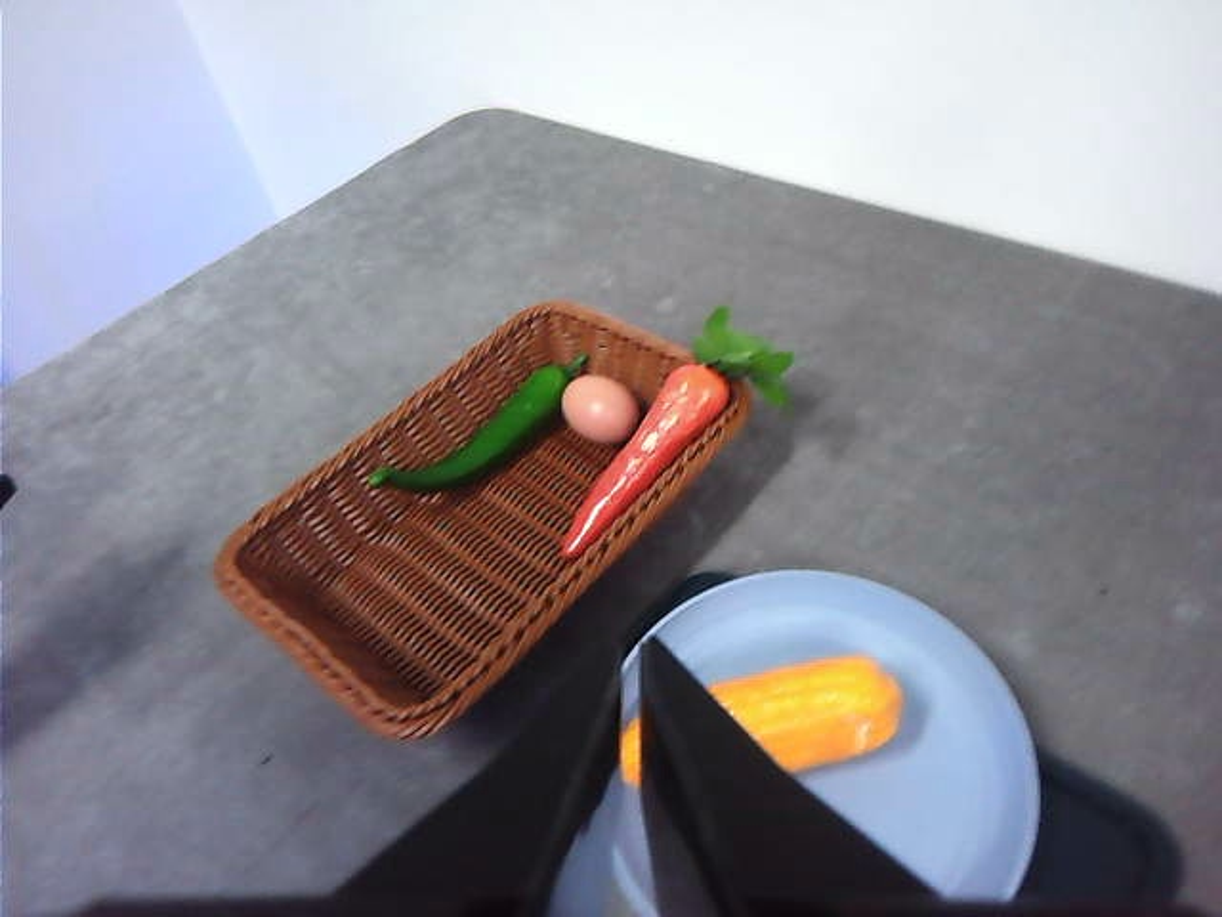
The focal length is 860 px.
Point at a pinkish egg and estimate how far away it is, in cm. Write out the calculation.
Pixel: (600, 409)
Endpoints: (562, 408), (638, 408)
Size in the image = 638 - 562 = 76 px
Physical size: about 5.1 cm
Depth = focal length * physical size / size in the image = 860 * 5.1 / 76 = 57.7 cm
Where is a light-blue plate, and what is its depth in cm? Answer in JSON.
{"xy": [944, 797], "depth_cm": 40.1}
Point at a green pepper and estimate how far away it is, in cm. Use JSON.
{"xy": [531, 405], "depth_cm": 57.7}
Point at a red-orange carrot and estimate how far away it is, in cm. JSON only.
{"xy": [694, 392], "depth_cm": 50.1}
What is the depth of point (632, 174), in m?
0.853
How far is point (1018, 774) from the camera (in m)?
0.385
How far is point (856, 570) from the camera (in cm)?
50.0
